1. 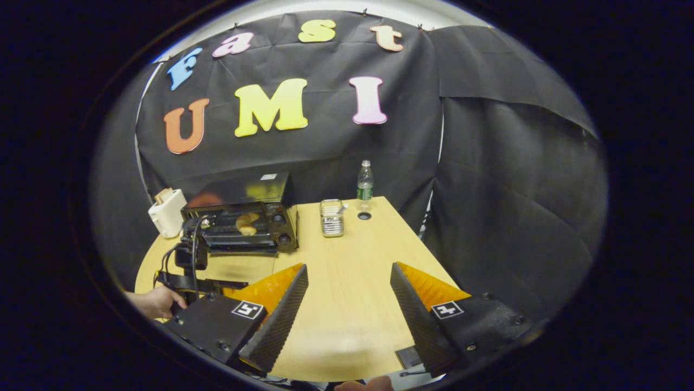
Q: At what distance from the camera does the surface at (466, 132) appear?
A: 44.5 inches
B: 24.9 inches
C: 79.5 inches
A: B
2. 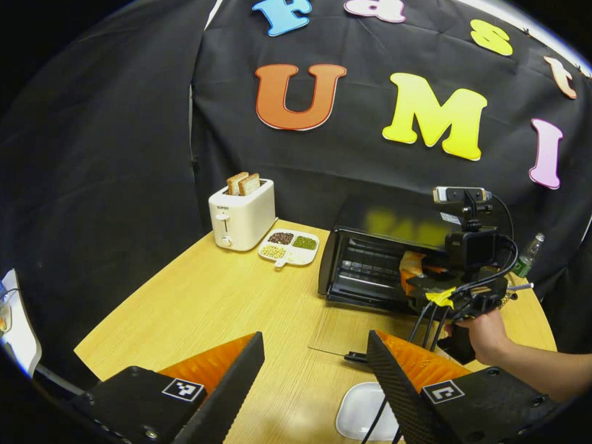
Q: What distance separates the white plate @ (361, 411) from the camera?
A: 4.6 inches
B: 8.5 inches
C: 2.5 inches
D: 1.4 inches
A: B
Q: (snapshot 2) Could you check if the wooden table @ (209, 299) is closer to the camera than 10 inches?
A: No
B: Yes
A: A
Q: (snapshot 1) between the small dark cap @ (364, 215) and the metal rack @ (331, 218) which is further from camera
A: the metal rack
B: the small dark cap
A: B
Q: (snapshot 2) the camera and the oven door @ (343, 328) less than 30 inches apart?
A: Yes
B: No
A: A
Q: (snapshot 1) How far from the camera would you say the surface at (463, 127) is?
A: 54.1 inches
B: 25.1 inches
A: B
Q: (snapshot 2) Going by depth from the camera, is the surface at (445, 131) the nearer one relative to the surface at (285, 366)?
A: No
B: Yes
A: A
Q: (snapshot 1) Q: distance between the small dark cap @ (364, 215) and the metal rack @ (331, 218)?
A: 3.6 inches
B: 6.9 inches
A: B
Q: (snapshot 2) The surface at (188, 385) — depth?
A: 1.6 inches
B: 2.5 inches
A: B
